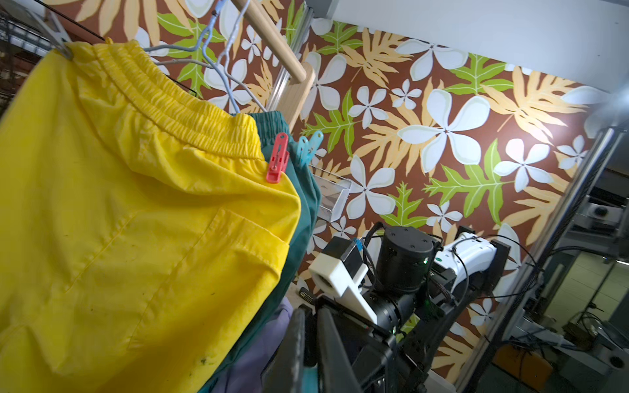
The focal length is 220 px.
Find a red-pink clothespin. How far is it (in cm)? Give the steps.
Position in the image: (277, 158)
Edge pixels: (273, 183), (285, 133)
Size in the image = √((285 - 273)² + (183 - 133)²) = 51 px
Physical size ≈ 5.5 cm
Distance from the camera = focal length × physical size / size in the image = 220 × 5.5 / 51 = 23.7 cm
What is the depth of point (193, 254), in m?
0.218
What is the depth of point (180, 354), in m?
0.188
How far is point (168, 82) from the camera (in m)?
0.245
